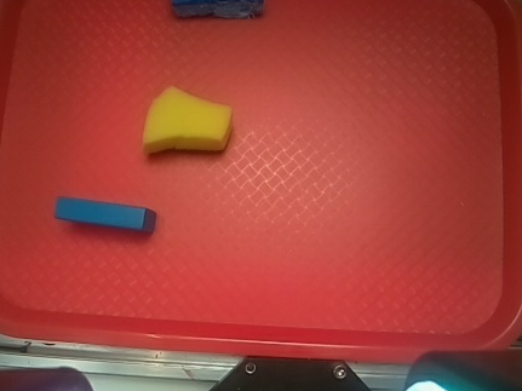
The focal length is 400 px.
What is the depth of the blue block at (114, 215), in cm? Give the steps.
True size ≈ 6.6 cm
Edge pixels: (56, 207), (155, 221)
Apparent size = √((155 - 56)² + (221 - 207)²) = 100 px
Distance = focal length · true size / apparent size = 400 · 6.6 / 100 = 26.4 cm
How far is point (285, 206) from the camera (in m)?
0.290
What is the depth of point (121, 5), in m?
0.304
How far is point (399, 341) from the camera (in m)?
0.277
